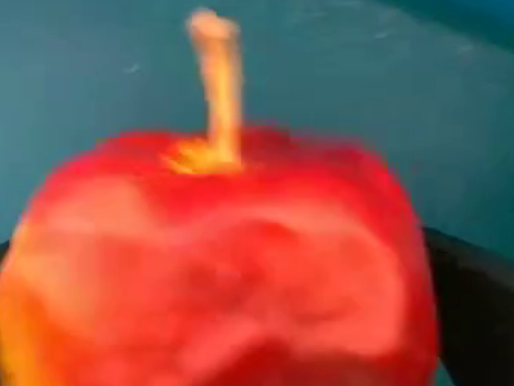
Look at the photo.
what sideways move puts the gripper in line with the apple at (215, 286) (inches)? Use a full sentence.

Seen from the wrist camera, the apple at (215, 286) is offset from the fingertips by 0.3 in left.

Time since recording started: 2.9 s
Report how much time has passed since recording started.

2.9 seconds

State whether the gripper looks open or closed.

It's not possible to tell, because the gripper's jaws can't be made out clearly in this view.

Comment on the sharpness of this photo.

The photo is blurry, with soft edges and little fine detail.

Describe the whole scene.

A shiny red apple with a yellowish patch and an upright stem fills much of the view. Behind it is a plain teal surface, with dark areas at the sides of the apple.

